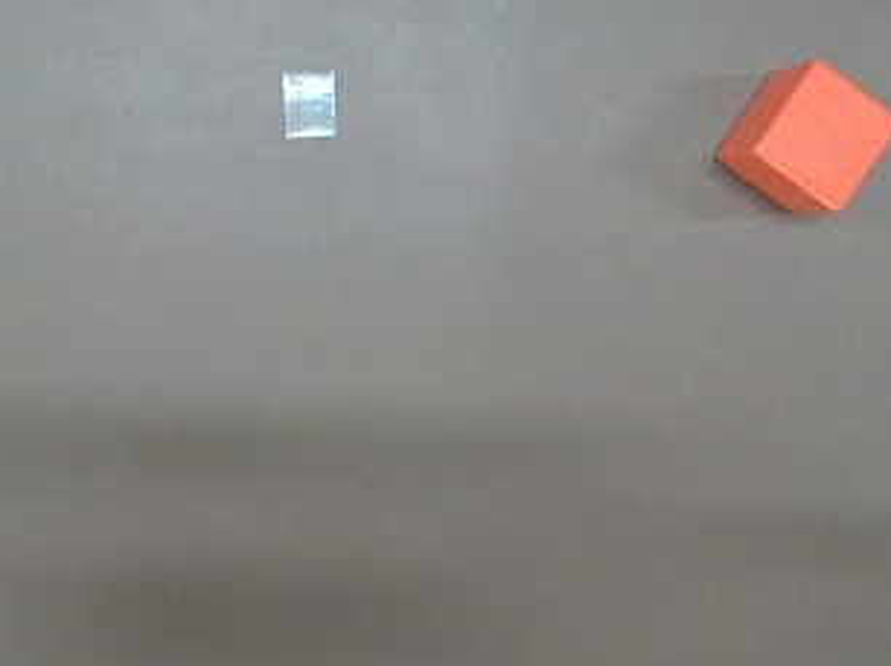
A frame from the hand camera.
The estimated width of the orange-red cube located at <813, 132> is 6.0 cm.
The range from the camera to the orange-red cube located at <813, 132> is 49.6 cm.
